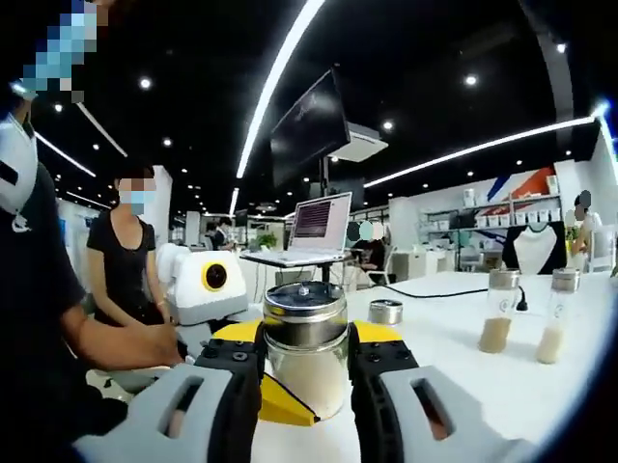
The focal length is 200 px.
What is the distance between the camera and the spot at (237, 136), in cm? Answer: 341.4 cm
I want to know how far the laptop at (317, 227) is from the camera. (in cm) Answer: 84.2 cm
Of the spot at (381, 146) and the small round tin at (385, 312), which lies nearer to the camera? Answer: the small round tin at (385, 312)
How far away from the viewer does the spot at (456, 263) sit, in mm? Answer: 3118 mm
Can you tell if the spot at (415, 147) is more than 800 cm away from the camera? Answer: no
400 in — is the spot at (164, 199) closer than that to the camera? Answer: yes
